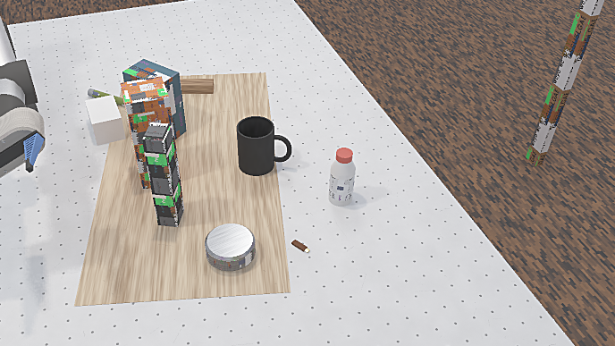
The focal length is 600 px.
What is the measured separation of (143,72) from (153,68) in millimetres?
24

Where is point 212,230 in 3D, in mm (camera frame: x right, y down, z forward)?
(-164, 98, 1026)

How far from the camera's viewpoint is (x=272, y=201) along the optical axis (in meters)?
1.134

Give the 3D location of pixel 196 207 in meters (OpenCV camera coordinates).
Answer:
(-0.208, 0.065, 1.114)

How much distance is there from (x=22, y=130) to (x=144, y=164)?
297 mm

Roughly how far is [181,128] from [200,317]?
476 millimetres

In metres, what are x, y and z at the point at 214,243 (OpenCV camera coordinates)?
(-0.157, 0.118, 1.001)

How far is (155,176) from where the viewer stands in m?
0.998

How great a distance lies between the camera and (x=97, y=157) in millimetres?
1216

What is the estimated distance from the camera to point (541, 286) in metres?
2.093

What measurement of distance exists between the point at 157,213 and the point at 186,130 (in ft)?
0.931

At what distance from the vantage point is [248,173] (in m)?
1.186

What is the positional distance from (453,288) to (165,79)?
0.663 metres

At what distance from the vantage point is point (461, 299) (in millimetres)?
977

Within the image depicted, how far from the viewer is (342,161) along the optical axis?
107.0cm

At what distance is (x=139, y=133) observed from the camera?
1.064 metres

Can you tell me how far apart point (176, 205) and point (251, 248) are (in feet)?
0.534

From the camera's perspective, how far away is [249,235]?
3.341 feet
